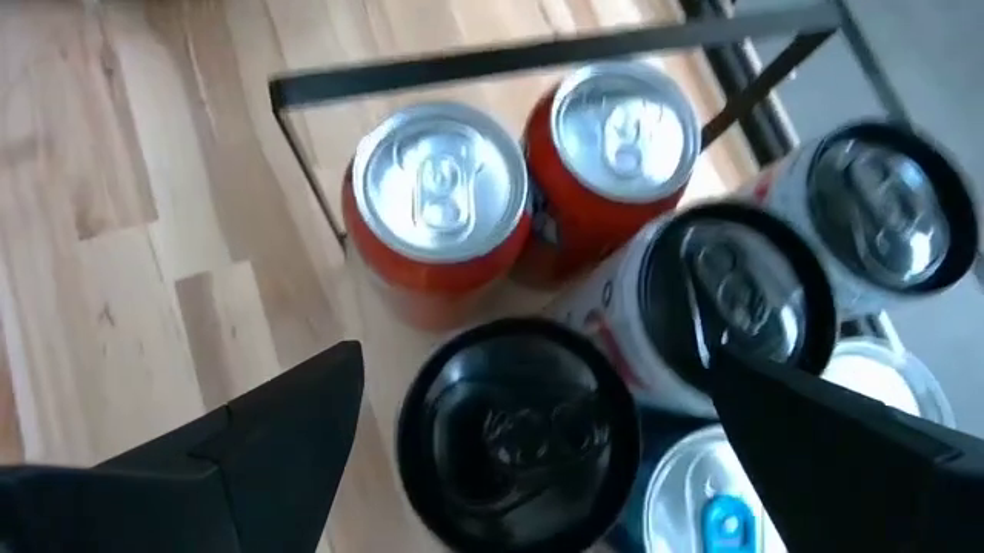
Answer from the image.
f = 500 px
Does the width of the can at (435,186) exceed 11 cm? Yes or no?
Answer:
No.
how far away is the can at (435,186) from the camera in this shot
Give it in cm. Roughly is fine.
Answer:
16 cm.
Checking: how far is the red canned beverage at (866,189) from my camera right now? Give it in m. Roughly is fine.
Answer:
0.14 m.
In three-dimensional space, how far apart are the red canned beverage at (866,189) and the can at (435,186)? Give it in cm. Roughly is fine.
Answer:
13 cm.
